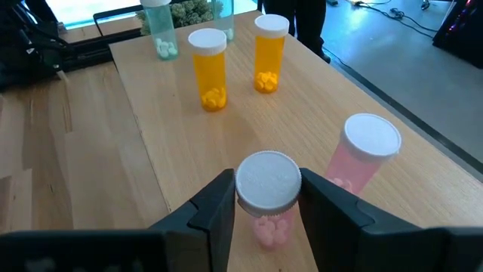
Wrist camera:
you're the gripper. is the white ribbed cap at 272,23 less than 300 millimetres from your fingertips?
Yes
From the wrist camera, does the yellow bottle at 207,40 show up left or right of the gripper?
left
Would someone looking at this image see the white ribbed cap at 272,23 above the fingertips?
Yes
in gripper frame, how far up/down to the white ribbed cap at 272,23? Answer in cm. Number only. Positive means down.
-7.0
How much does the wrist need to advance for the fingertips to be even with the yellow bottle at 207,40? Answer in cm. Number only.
8.2
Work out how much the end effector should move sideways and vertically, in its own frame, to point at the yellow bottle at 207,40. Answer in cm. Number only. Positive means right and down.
(-3.7, -5.8)
